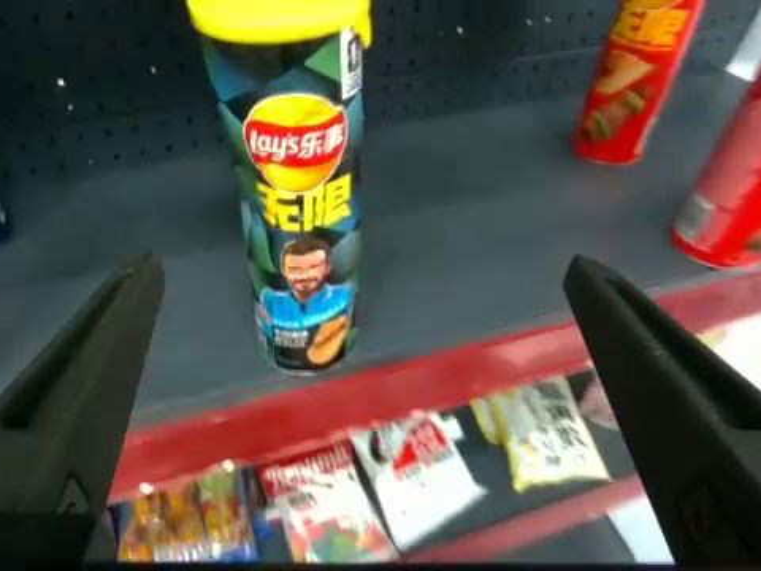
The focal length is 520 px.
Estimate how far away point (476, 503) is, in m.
0.668
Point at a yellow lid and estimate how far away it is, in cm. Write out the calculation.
Pixel: (292, 29)
Edges: (194, 23), (370, 23)
Apparent size = 370 - 194 = 176 px
Physical size: about 6.4 cm
Distance from the camera = focal length * physical size / apparent size = 520 * 6.4 / 176 = 18.9 cm
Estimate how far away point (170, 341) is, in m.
0.339
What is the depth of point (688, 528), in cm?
8.4
